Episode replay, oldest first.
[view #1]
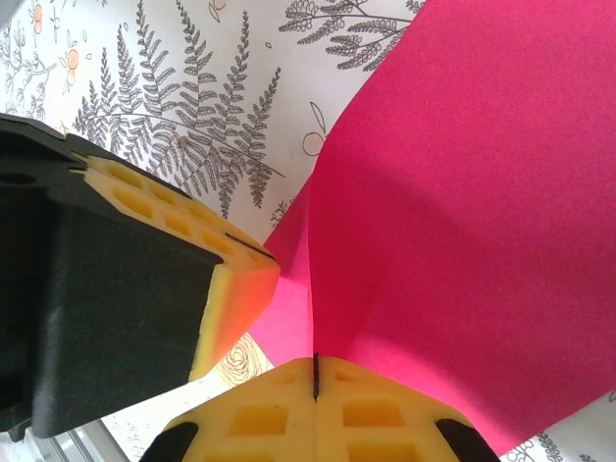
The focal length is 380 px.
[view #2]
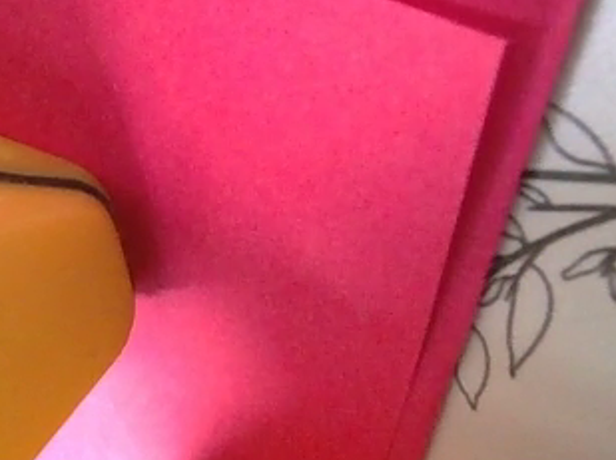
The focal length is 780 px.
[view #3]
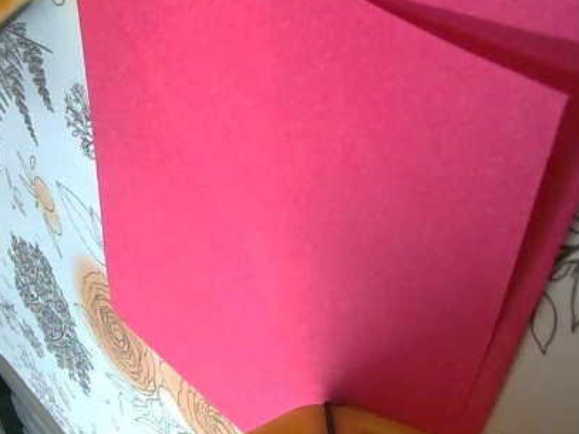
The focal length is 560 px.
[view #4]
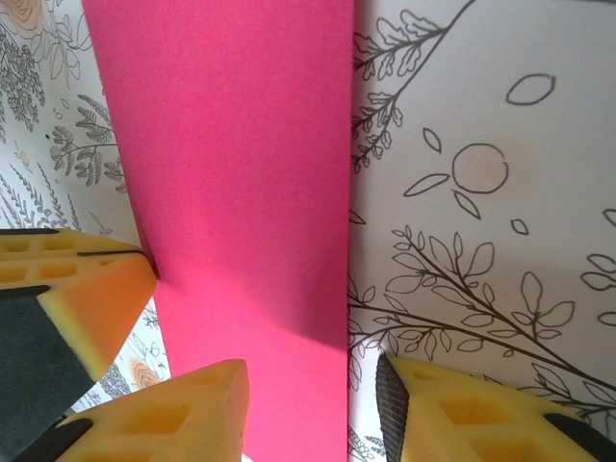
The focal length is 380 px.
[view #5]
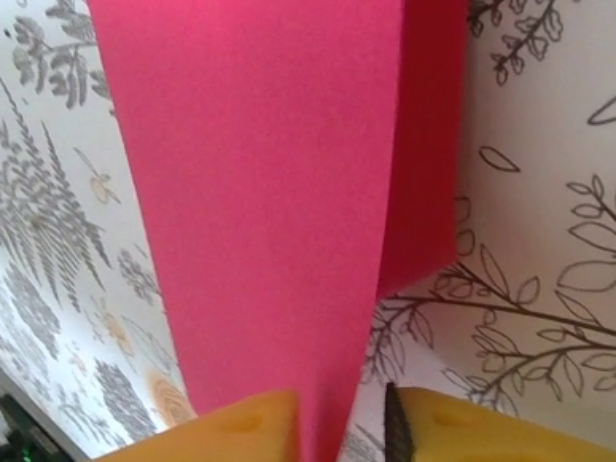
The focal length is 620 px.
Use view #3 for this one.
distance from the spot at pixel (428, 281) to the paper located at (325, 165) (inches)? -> 0.8 in
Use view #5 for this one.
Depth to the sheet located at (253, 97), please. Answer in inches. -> 3.8 in
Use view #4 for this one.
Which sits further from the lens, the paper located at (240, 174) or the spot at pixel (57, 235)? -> the spot at pixel (57, 235)
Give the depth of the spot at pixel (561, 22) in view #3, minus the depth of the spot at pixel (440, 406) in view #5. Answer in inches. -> -1.5 in
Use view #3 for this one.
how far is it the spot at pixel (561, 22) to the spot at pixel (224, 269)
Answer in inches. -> 2.7 in
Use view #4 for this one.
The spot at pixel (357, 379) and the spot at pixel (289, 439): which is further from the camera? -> the spot at pixel (289, 439)
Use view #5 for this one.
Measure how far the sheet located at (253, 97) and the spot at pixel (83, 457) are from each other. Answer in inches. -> 14.8 in
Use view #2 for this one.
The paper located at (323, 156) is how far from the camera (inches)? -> 2.3 in
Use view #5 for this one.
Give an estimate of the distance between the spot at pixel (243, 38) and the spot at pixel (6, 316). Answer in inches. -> 13.6 in
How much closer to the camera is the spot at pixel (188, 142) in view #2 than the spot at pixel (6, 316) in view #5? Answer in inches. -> 12.5 in
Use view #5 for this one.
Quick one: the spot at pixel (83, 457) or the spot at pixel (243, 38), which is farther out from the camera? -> the spot at pixel (83, 457)
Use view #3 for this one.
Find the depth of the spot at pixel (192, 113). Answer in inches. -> 3.5 in
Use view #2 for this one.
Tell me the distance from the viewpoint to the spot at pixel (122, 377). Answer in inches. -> 3.4 in
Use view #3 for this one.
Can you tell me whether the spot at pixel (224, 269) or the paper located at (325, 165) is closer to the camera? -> the paper located at (325, 165)
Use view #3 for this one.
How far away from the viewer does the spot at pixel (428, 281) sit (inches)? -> 2.5 in
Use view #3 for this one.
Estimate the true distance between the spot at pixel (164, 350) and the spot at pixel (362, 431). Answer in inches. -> 2.7 in
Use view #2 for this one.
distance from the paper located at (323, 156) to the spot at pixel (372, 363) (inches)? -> 0.7 in
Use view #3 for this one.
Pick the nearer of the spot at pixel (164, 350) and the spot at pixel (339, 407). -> the spot at pixel (339, 407)
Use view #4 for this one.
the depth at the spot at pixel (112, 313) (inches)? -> 4.7 in
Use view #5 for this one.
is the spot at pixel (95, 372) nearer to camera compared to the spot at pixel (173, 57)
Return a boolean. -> false
